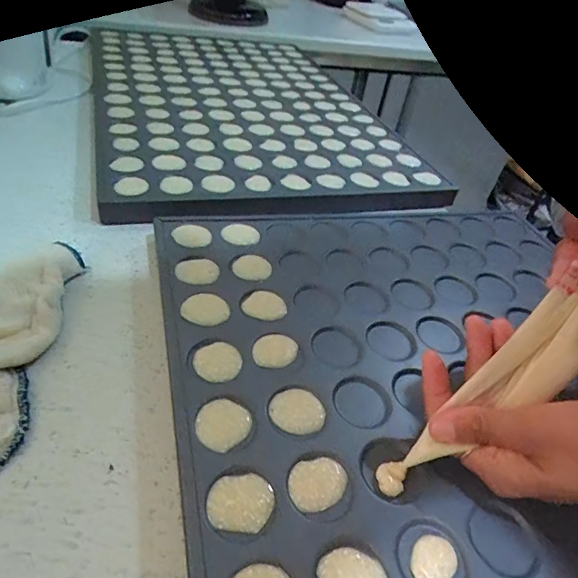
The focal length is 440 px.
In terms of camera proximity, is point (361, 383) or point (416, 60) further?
point (416, 60)

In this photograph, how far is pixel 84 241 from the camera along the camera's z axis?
1.234 feet

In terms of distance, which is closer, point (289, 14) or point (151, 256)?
point (151, 256)

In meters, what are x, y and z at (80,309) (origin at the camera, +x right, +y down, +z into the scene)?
(-0.152, 0.015, 0.320)

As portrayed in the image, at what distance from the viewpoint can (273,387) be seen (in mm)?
272

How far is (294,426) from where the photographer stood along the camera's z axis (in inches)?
9.99

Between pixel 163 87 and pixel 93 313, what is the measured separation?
361 millimetres

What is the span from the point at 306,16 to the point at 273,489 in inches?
48.07

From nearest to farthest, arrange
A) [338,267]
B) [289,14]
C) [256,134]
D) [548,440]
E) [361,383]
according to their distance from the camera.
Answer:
[548,440], [361,383], [338,267], [256,134], [289,14]

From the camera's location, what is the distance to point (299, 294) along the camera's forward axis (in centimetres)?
33.8

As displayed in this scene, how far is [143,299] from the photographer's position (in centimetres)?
34.0

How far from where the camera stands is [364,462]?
0.800 feet

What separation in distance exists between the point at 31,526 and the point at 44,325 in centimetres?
12.3

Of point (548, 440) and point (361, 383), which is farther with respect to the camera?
point (361, 383)

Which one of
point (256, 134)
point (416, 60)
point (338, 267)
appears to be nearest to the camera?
point (338, 267)

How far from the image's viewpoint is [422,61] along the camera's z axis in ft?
3.99

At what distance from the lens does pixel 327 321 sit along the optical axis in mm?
320

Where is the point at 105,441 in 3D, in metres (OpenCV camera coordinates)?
(-0.106, 0.088, 0.252)

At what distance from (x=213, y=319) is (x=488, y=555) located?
8.16 inches

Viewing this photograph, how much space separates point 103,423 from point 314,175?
332mm

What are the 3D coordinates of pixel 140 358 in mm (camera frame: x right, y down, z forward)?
(-102, 48, 300)

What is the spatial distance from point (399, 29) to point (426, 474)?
48.25 inches

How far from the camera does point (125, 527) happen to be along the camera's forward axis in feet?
0.73
